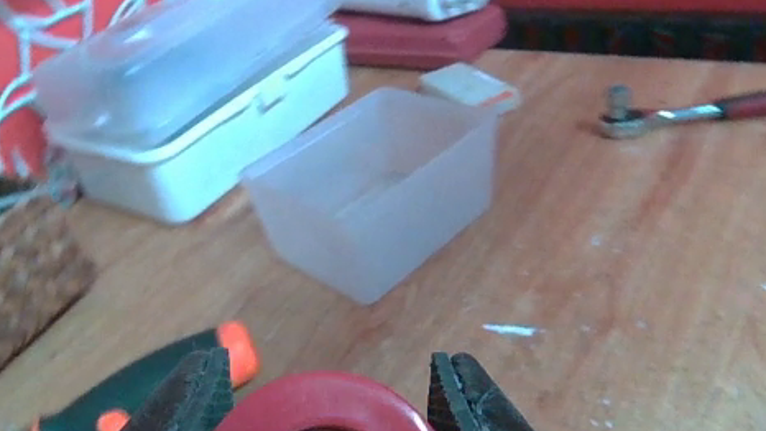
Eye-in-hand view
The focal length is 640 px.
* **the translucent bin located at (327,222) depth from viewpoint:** 14.3 inches
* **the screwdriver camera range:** 12.6 inches
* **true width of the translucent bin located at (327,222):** 6.7 inches
